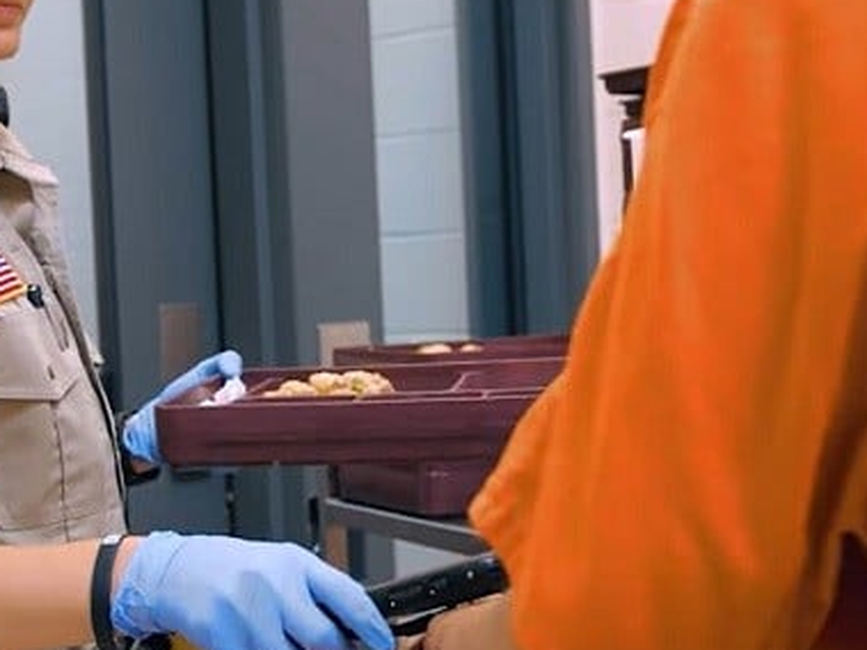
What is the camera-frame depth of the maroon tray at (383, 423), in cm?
124.9
